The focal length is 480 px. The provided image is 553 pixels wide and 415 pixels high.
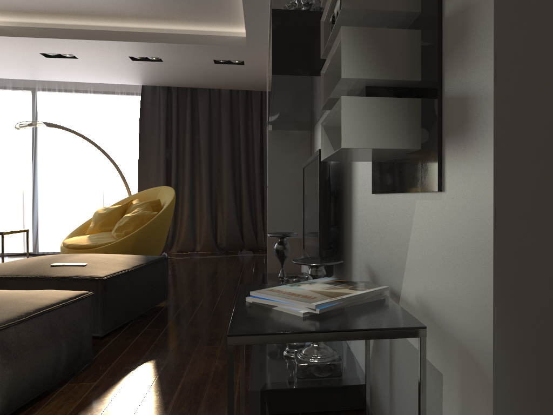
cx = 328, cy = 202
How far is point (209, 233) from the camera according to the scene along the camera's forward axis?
735cm

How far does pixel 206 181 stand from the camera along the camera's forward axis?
23.8 ft

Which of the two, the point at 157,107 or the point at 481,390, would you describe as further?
the point at 157,107

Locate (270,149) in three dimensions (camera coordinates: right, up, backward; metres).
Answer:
(-0.52, 0.47, -4.22)

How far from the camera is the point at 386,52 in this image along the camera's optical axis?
1242 millimetres

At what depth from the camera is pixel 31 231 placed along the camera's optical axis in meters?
7.04

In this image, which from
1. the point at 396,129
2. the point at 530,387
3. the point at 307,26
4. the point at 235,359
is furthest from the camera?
the point at 235,359

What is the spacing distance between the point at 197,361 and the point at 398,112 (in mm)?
1856

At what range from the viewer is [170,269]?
570 cm

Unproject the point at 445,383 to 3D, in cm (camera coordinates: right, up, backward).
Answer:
(28, -43, -112)

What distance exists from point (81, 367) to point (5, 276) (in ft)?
3.26

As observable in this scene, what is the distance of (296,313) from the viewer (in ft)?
3.92

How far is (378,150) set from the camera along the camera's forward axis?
1.29m

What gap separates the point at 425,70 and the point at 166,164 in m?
6.51

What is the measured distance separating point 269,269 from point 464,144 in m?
4.53

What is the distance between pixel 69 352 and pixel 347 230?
4.60 feet

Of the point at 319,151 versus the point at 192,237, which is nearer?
the point at 319,151

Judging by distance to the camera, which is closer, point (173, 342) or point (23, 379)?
point (23, 379)

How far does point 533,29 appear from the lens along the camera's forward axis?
879 millimetres

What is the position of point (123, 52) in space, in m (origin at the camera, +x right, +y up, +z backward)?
(-2.32, 1.70, -5.38)

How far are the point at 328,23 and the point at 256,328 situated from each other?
1101 mm

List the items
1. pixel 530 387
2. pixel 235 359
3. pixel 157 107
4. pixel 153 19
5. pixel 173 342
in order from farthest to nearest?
1. pixel 157 107
2. pixel 153 19
3. pixel 173 342
4. pixel 235 359
5. pixel 530 387

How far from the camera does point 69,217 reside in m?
7.18
